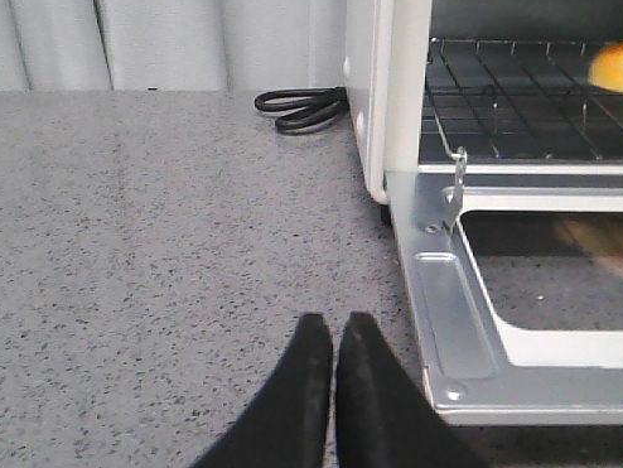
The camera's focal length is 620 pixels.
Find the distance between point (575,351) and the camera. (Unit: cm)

The depth of point (575,351) is 22.2 cm.

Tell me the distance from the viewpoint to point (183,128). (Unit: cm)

Relative to the camera, point (183,128) sits at a depth of 50.4 cm.

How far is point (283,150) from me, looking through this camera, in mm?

Along the camera's viewing axis, point (283,150) is 464 mm out.

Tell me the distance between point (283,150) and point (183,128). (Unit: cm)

A string stretched from point (283,150) to point (183,128) would measure 9.5 cm.

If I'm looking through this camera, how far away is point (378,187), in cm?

Measured from the camera, point (378,187) is 33.3 cm away.

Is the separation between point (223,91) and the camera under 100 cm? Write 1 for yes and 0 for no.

1

